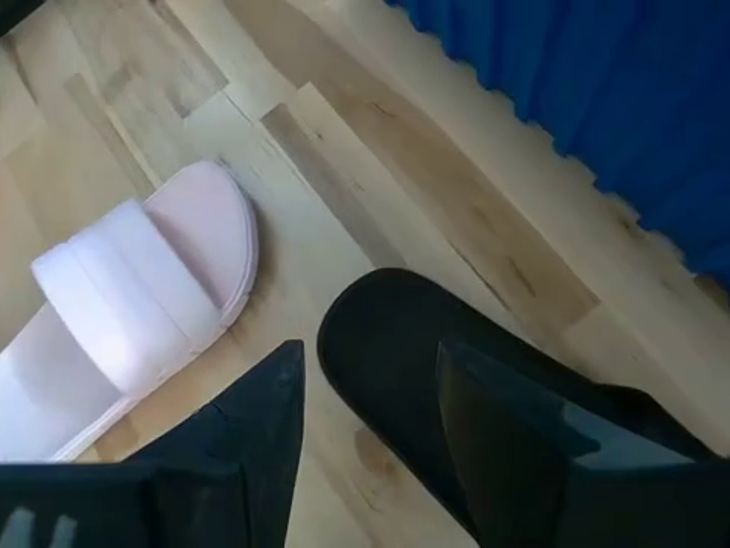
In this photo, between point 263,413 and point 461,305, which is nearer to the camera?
point 263,413

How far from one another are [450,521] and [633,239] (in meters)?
0.187

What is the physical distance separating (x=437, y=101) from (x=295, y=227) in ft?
0.404

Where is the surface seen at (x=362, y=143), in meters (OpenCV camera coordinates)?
(-0.002, -0.085, 0.325)

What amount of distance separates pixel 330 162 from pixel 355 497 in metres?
0.205

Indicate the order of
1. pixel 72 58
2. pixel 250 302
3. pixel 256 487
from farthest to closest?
pixel 72 58 > pixel 250 302 > pixel 256 487

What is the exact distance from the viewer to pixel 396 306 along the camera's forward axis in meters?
0.270

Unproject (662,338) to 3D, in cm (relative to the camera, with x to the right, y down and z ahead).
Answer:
(16.0, 3.5, 27.8)

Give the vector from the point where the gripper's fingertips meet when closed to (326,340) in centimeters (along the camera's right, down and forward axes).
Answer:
(-2.4, 1.7, 16.1)

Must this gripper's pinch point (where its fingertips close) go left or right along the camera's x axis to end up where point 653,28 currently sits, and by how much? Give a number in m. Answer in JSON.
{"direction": "right", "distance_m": 0.099}

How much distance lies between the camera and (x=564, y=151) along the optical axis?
29.7cm

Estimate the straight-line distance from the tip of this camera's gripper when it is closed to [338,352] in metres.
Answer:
0.161

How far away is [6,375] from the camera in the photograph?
29.0 centimetres

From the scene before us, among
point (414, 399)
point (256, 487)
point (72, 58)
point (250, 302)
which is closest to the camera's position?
point (256, 487)

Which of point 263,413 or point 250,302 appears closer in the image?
point 263,413

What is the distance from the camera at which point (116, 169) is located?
34.6 cm

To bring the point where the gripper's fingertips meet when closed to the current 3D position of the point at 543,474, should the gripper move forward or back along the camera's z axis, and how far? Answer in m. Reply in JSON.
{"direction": "back", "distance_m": 0.045}

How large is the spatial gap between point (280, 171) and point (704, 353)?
26.7cm

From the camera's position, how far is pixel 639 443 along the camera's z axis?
0.212 feet

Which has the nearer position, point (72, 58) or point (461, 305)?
point (461, 305)

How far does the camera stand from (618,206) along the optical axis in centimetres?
29.5

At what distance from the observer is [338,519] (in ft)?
0.903

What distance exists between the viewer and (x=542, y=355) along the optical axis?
0.256 metres

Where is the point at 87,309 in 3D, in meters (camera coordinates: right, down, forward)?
(-0.150, 0.019, 0.257)

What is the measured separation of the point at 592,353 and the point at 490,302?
0.060 meters

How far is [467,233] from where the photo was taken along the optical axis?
0.995 ft

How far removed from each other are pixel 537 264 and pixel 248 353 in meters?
0.181
